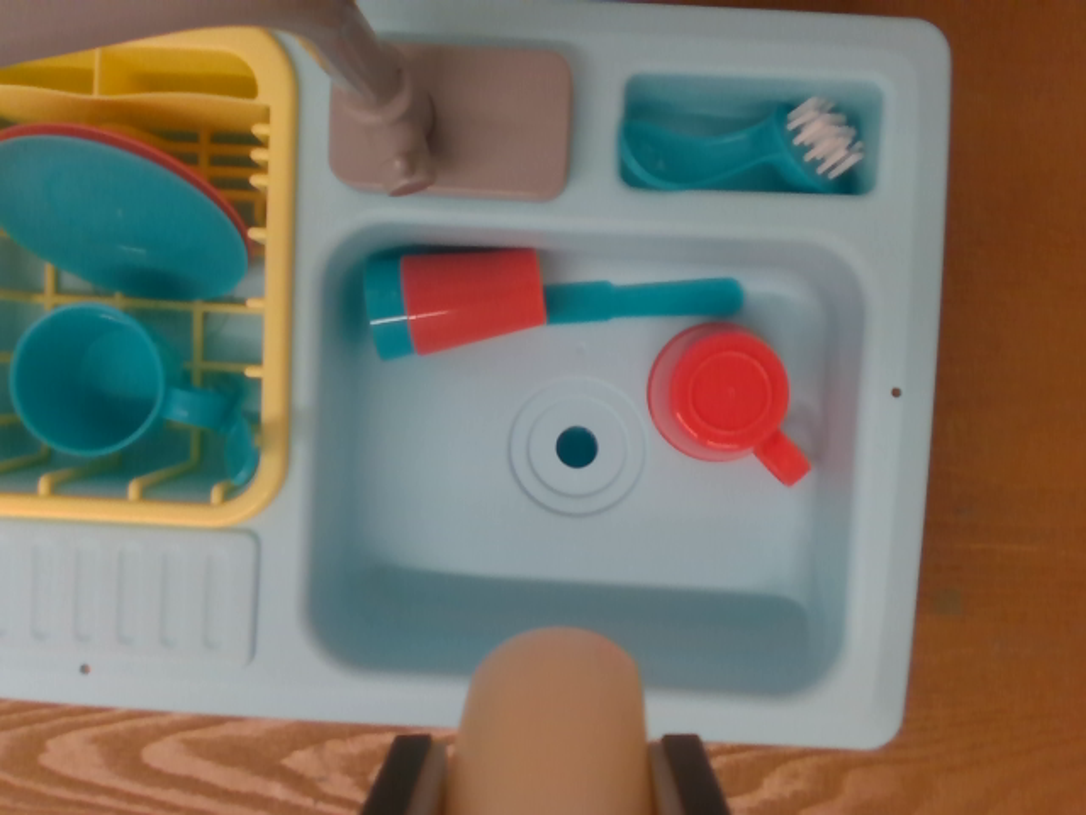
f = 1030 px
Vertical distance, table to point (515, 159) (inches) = 4.4
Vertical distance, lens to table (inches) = 18.9
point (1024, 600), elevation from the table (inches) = 0.0
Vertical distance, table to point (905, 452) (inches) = 3.9
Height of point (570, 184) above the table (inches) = 3.9
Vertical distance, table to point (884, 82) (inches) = 3.8
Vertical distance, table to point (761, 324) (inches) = 1.6
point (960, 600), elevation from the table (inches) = 0.0
